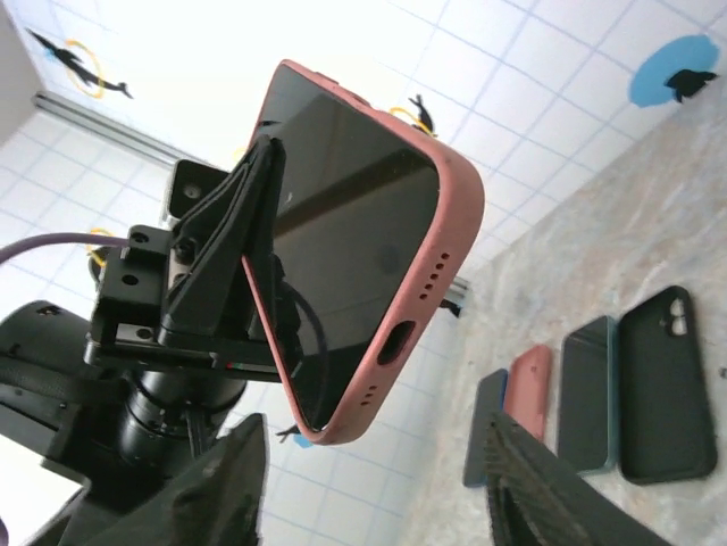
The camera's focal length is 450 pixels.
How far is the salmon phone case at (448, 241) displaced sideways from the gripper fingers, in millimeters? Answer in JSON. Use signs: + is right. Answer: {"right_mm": 13}
